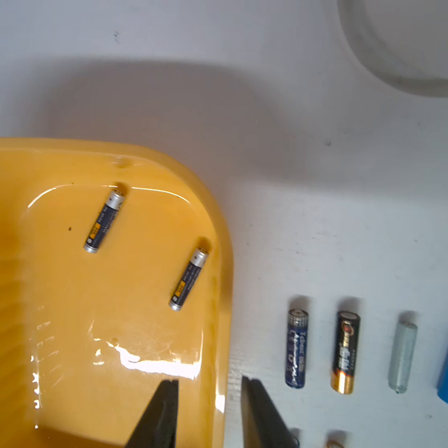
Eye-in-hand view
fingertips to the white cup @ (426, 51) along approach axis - 12.3 cm
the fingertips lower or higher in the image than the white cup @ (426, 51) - lower
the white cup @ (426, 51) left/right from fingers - right by 12.6 cm
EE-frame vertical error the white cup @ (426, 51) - up by 10.9 cm
